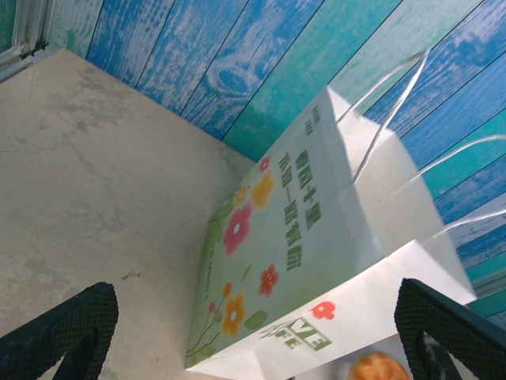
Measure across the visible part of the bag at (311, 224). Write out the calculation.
Actual size ≈ 22.8 cm
Endpoints: (280, 137), (357, 349)
Size in pixels = √((357 - 280)² + (349 - 137)²) = 226 px
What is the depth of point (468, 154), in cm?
62.1
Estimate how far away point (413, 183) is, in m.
0.304
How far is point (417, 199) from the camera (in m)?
0.293
